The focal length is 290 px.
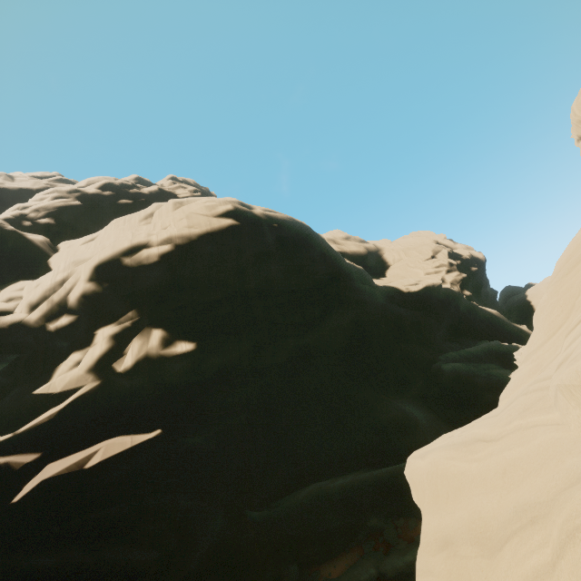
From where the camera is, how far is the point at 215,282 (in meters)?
27.6

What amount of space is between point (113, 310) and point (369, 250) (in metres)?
59.2

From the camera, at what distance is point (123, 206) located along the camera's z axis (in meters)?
46.2

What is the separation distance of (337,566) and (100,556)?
14.6 m

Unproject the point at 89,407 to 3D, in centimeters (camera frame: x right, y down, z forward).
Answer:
(-1417, 822, 2047)

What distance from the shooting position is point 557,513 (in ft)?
11.9

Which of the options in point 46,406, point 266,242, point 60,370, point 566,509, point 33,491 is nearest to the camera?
point 566,509

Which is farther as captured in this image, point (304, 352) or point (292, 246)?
point (292, 246)

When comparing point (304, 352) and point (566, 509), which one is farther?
point (304, 352)

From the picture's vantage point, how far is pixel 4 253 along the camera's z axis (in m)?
33.4

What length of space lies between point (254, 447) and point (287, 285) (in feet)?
56.7

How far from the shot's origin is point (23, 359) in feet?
75.4

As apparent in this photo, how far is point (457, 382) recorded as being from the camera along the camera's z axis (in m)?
29.9

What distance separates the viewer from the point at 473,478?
22.1ft

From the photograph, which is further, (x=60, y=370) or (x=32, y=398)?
(x=60, y=370)

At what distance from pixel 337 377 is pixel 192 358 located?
46.5ft

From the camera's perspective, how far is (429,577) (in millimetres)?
5605

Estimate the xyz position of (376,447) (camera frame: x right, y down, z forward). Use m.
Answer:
(6.76, 12.35, 22.91)

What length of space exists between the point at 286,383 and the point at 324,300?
1117 cm

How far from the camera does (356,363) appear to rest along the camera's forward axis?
3131cm

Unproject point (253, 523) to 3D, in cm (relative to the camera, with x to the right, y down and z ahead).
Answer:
(-254, 1608, 2006)

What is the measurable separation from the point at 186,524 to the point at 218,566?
333cm

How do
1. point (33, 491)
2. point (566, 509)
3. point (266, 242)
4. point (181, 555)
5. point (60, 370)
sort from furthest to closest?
point (266, 242)
point (60, 370)
point (181, 555)
point (33, 491)
point (566, 509)
